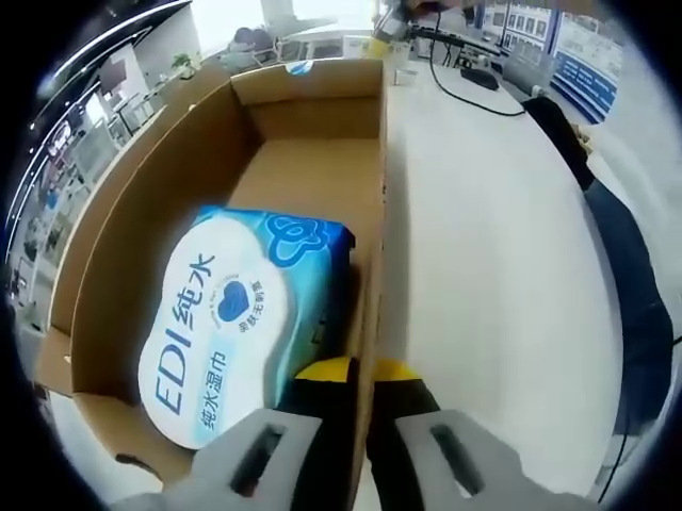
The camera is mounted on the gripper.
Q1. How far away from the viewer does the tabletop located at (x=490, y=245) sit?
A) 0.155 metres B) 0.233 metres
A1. A

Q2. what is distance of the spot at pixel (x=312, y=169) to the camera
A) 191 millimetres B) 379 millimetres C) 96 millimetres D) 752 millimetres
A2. A

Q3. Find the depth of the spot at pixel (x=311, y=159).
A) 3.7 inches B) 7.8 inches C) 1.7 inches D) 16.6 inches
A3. B

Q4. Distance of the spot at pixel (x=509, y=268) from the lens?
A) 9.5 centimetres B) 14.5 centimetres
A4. B

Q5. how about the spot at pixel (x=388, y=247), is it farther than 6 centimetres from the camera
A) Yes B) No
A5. A

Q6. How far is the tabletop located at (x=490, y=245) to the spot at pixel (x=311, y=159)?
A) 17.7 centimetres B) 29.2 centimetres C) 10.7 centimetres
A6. A

